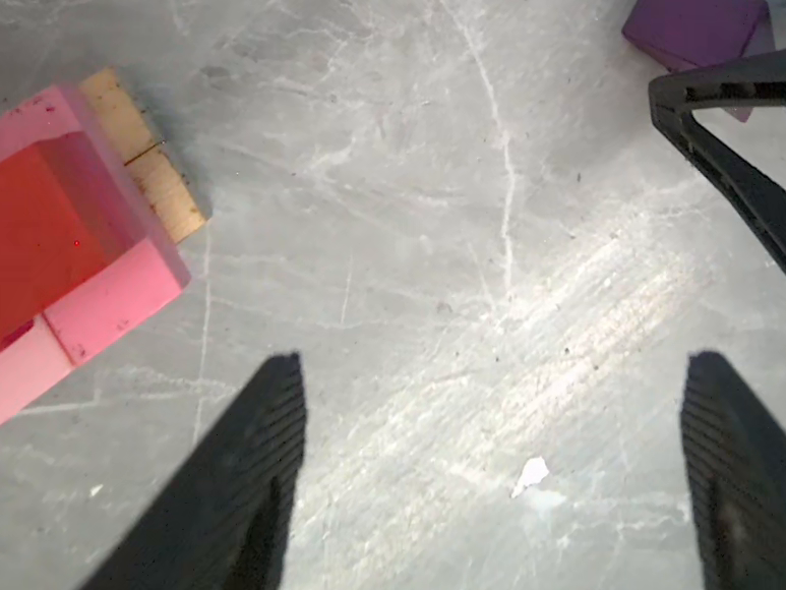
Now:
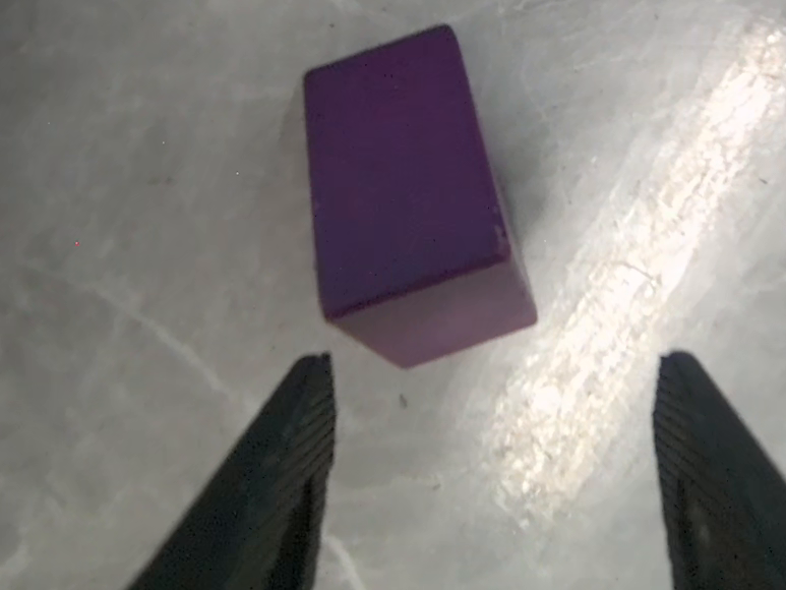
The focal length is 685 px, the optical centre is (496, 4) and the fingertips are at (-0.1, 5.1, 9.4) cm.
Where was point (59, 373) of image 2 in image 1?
[422, 63]
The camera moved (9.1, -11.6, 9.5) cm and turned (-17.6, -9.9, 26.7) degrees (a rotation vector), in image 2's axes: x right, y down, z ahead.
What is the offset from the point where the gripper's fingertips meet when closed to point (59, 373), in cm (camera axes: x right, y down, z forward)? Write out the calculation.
Same point in image 1: (422, 63)
Lens distortion: small
Corrected for the turn = (422, 63) rotated by (17.6, 9.9, -26.7) degrees = (523, -143)
Disparity in y = -143 - 373 = -516 px
Pixels from centre = -143 - 4 = -147 px
Depth = (focal length * move down - pixels from centre * move ahead) / disparity = (685 * (-11.6) - (-147) * 9.5) / (-516) = (-7946 - (-1396.5)) / (-516) = -6549.5 / (-516) = 12.7 cm
Right of the camera ~ -8.1 cm
Down from the camera ~ 6.4 cm
Offset = (right, down, depth) - fingertips = (-8.1, 6.4, 12.7) - (-0.1, 5.1, 9.4) = (-8.0, 1.3, 3.3) cm
If I closed now, would that point be between the fingertips? no
